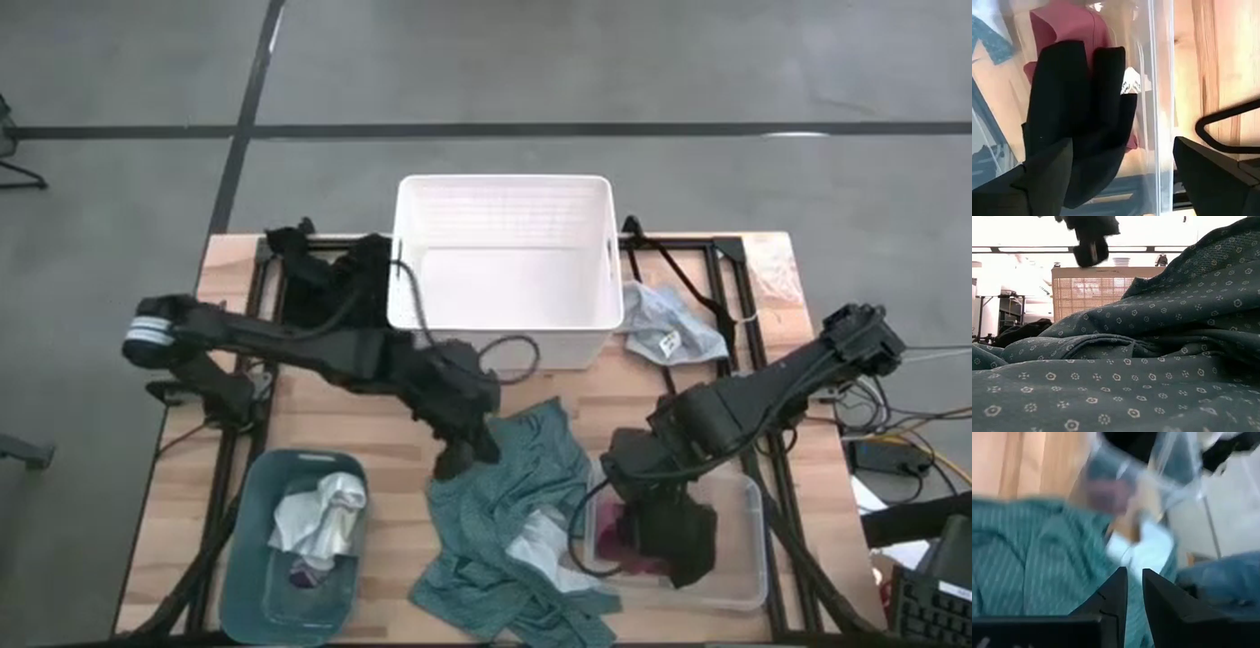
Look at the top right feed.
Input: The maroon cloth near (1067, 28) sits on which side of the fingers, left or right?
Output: Left
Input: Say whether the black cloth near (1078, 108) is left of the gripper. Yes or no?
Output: Yes
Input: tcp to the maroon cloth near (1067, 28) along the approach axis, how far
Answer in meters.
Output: 0.107 m
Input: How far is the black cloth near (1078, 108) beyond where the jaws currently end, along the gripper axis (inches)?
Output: 3.1 in
